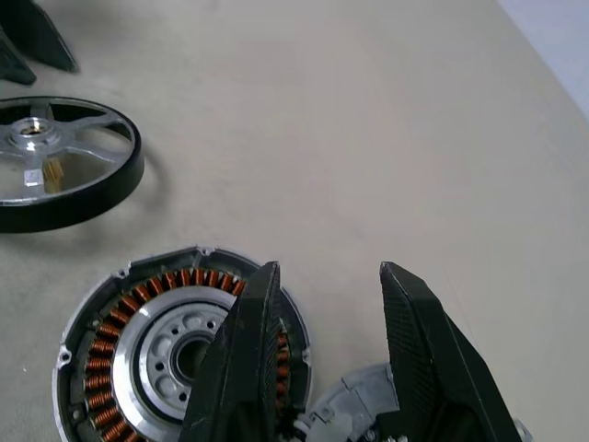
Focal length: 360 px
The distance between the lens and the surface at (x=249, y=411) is 6.1 centimetres.
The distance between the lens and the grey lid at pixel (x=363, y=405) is 12.4 centimetres.
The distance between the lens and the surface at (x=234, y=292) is 14.8 centimetres.
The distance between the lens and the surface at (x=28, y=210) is 13.6 centimetres.
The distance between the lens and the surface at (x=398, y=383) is 8.3 centimetres.
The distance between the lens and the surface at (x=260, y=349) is 6.9 centimetres.
